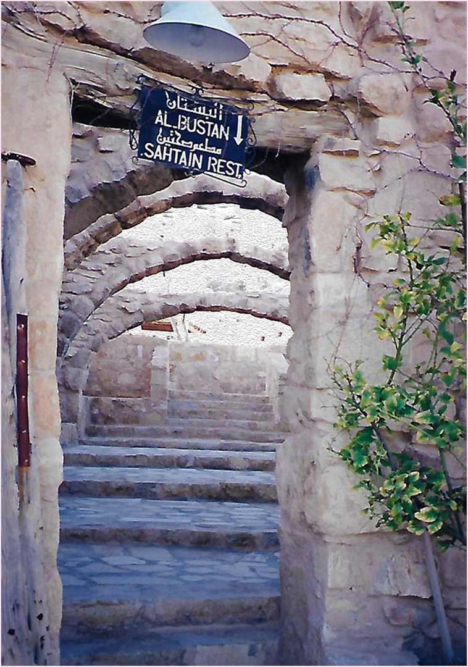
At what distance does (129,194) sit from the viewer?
223 inches

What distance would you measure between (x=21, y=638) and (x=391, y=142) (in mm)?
2427

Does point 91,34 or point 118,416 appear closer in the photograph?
point 91,34

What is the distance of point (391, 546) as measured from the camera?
2811 millimetres

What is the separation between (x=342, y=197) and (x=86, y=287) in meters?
5.60

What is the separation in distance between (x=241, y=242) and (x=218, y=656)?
6.62 metres

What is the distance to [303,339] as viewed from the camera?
3061 millimetres

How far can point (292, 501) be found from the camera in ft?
10.1

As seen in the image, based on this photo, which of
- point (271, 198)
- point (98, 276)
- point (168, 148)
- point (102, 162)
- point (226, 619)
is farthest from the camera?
point (98, 276)

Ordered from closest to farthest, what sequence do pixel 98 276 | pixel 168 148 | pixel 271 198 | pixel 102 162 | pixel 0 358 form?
1. pixel 0 358
2. pixel 168 148
3. pixel 102 162
4. pixel 271 198
5. pixel 98 276

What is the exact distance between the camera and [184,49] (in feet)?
8.36

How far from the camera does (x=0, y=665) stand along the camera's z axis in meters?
2.00

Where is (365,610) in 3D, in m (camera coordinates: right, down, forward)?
(0.55, 1.15, 2.75)

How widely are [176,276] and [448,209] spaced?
920cm

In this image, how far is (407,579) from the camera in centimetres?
278

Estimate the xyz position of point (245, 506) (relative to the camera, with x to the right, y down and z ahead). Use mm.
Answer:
(98, 1481, 5711)

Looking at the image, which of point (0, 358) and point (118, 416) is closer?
point (0, 358)

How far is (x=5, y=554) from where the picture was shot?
2.16m

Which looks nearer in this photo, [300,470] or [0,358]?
[0,358]

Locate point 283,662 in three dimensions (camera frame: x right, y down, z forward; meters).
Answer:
(0.24, 1.58, 3.20)

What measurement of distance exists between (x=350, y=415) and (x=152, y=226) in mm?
9178

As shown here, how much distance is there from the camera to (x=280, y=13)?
2.83 metres

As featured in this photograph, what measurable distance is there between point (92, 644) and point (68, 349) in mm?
5825
